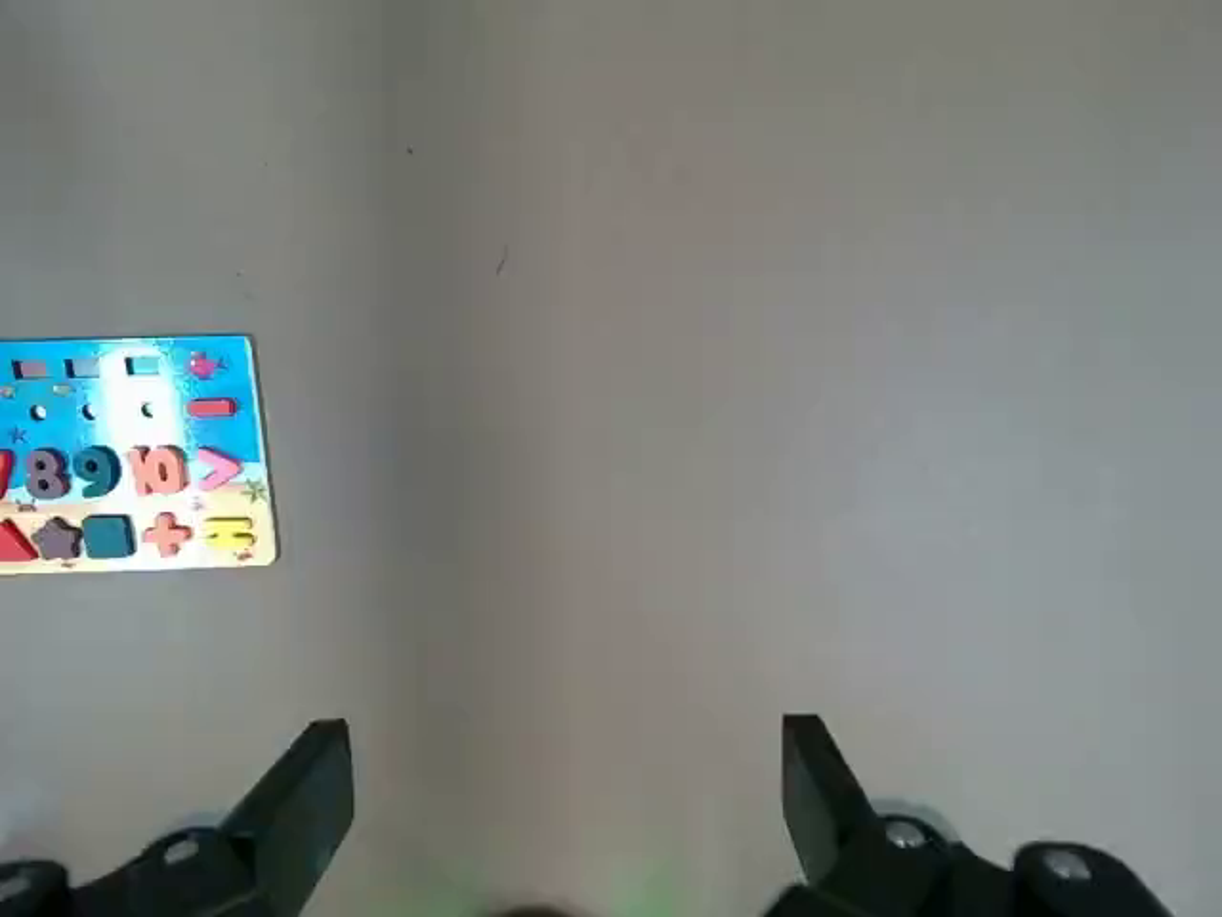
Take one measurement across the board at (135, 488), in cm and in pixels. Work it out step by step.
Real span ≈ 17.9 cm
Edges: (132, 339), (138, 570)
Span in pixels = sqrt((138 - 132)^2 + (570 - 339)^2) = 231 px
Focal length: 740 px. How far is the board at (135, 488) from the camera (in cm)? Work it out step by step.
Depth = focal length * real span / span in pixels = 740 * 17.9 / 231 = 57.3 cm
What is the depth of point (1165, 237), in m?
0.539
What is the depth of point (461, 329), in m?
0.547
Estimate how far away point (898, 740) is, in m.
0.614
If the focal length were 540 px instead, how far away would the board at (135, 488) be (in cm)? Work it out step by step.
Depth = focal length * real span / span in pixels = 540 * 17.9 / 231 = 41.8 cm
